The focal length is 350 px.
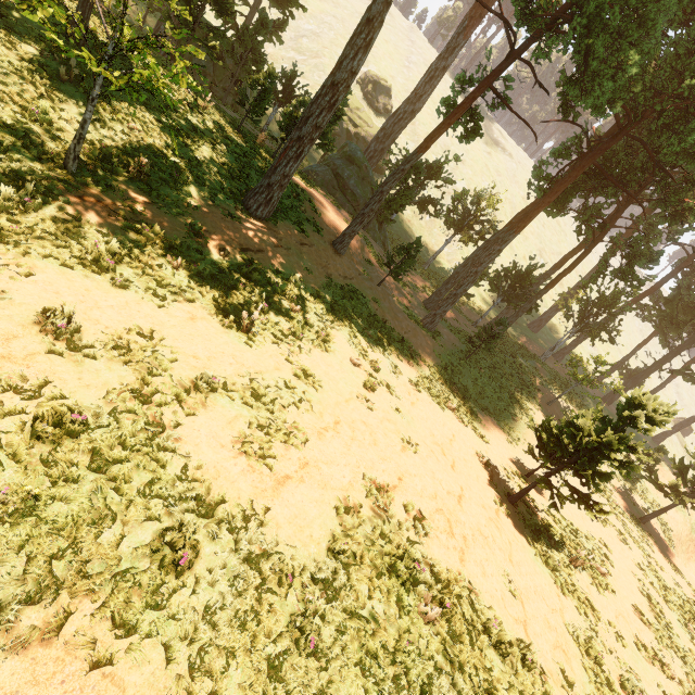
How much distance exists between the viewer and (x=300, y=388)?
9.20 metres

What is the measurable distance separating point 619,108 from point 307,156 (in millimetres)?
26927

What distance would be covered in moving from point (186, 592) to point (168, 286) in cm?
711

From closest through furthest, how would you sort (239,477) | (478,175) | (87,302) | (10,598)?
1. (10,598)
2. (239,477)
3. (87,302)
4. (478,175)

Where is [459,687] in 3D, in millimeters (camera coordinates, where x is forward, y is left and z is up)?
(5266, -1703, -5159)

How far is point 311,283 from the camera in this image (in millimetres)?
14656

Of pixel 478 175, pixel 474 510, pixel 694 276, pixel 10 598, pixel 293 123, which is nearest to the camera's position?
pixel 10 598

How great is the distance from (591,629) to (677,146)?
18.9m

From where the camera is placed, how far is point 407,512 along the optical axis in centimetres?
778

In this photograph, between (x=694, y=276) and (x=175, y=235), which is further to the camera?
(x=694, y=276)

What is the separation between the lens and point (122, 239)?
8961 millimetres

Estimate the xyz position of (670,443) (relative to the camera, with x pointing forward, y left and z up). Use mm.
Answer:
(53812, -50029, -14883)

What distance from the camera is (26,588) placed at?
3430 mm

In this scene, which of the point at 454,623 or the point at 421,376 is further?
the point at 421,376

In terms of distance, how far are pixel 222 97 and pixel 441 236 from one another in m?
27.7

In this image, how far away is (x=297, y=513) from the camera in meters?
6.07

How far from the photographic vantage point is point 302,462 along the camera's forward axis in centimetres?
711

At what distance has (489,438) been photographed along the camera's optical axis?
58.4 feet

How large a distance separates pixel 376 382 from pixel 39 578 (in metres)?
9.94

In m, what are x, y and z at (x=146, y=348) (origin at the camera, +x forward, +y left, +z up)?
(6.82, 3.95, -0.01)

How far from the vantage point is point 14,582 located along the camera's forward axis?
3.41m

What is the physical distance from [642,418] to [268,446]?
37.4 feet

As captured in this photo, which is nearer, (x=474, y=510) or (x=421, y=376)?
(x=474, y=510)
